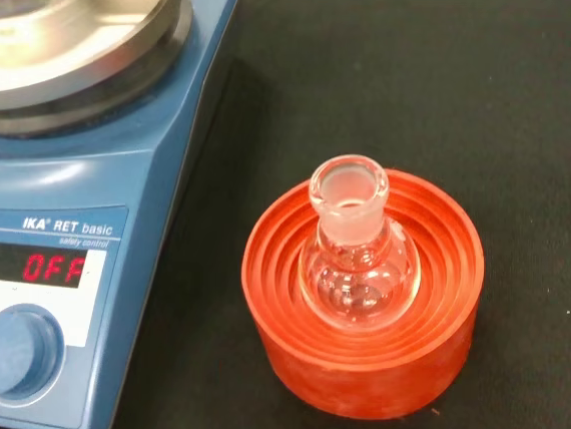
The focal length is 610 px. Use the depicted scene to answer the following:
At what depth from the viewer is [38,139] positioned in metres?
0.290

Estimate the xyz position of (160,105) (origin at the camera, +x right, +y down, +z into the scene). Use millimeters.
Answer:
(-60, -53, 297)

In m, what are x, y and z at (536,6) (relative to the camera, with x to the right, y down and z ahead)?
(0.160, -0.133, 0.395)

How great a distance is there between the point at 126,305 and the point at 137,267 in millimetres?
17

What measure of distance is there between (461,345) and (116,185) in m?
0.158

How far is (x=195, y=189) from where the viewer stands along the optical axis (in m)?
0.340

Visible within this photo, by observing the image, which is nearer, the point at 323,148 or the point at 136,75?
the point at 136,75

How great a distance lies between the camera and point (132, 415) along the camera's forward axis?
0.264 metres

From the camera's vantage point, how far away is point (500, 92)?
0.353m

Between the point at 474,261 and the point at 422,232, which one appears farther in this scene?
the point at 422,232

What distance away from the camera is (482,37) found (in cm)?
38.4

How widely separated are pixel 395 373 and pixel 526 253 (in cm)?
10.8

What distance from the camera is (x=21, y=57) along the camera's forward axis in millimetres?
277

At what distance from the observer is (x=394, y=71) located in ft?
1.237

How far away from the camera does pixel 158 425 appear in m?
0.260

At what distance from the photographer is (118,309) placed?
9.85 inches

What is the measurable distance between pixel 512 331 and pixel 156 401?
15.6cm

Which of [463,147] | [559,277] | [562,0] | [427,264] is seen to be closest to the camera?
[427,264]

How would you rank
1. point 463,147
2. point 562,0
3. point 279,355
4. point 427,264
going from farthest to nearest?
point 562,0, point 463,147, point 427,264, point 279,355

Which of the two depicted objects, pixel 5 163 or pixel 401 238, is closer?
pixel 401 238

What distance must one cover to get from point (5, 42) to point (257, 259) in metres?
0.152

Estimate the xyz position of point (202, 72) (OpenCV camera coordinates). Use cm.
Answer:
(-4.2, -7.3, 31.7)

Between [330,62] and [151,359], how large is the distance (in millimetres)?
216
